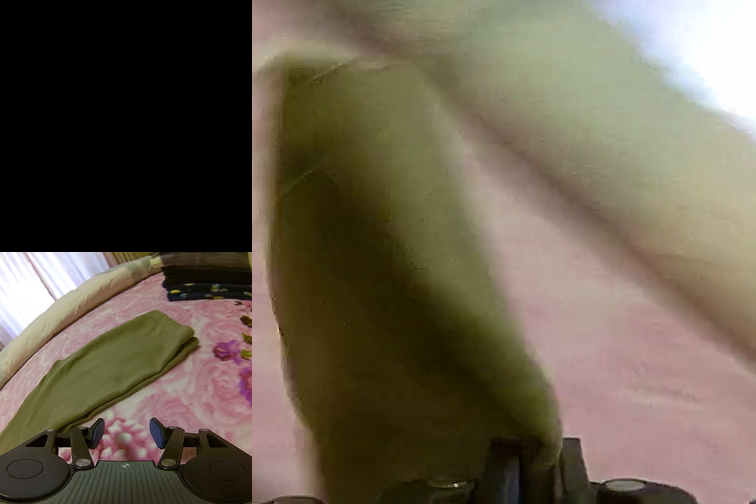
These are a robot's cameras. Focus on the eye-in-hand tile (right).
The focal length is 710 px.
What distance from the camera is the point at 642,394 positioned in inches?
19.40

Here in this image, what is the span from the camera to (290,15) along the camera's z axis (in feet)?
1.959

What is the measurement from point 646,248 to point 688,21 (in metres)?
1.298

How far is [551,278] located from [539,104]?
0.182m

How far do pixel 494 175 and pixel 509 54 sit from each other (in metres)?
0.119

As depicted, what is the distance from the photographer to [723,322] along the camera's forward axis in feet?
2.110

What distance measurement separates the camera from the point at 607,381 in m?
0.481

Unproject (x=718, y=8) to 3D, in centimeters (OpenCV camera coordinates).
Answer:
(55.5, -64.6, 170.8)

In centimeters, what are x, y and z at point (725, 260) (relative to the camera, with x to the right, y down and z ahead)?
(20.7, 0.7, 63.9)

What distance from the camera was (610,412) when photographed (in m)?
0.452

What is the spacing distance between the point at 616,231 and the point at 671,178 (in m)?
0.079

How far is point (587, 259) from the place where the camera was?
60.6 centimetres

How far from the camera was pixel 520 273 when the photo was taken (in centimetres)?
51.8

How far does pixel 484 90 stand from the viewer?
62.7 centimetres

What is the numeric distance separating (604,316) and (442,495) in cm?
46.0

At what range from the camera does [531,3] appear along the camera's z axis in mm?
749

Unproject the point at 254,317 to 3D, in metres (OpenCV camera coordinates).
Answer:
(-0.111, 0.028, 0.298)
